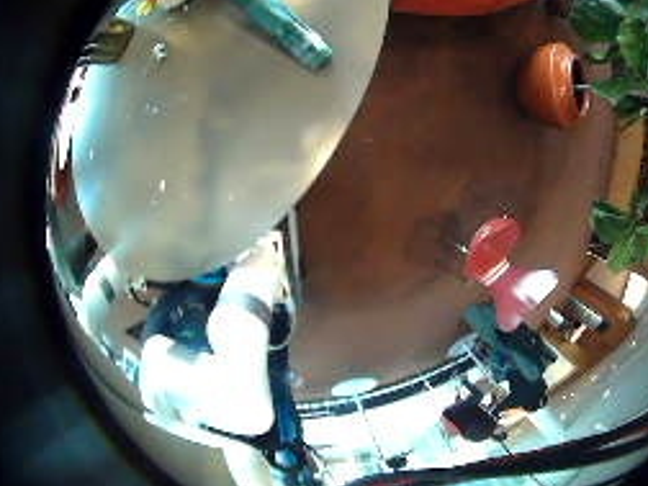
What's the camera depth reading for the spot at pixel (443, 93) (metres)?
Answer:
~0.76 m.
how far behind the spot at pixel (492, 338), depth-wise, is the spot at pixel (533, 320) (metres)?
Answer:
~1.13 m.
Please verify whether the lens is less than 2.7 m from the spot at pixel (343, 361). Reply YES or NO.
Answer:
YES.
